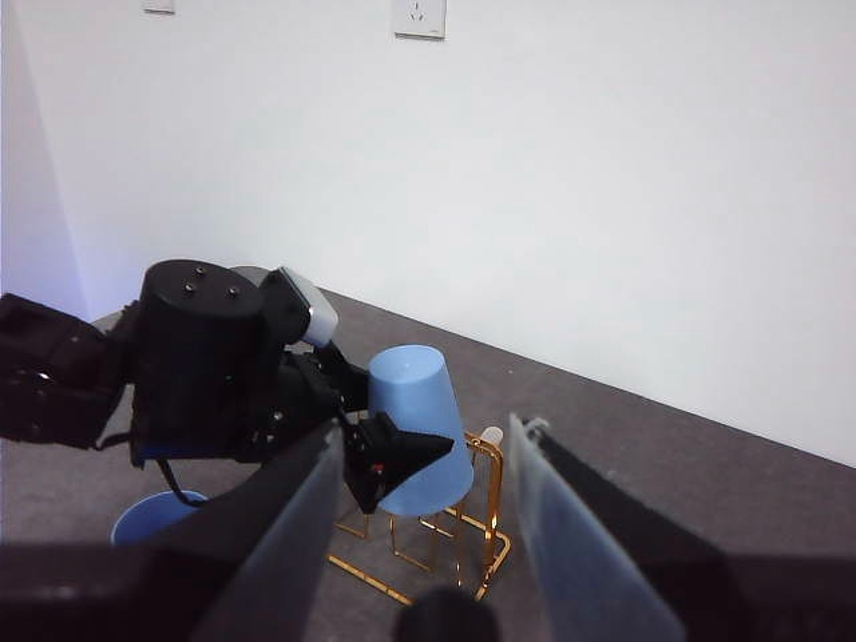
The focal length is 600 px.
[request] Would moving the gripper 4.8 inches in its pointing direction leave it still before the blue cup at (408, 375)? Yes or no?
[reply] Yes.
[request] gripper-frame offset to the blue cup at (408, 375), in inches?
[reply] Left 0.7 inches, down 3.8 inches and forward 8.8 inches.
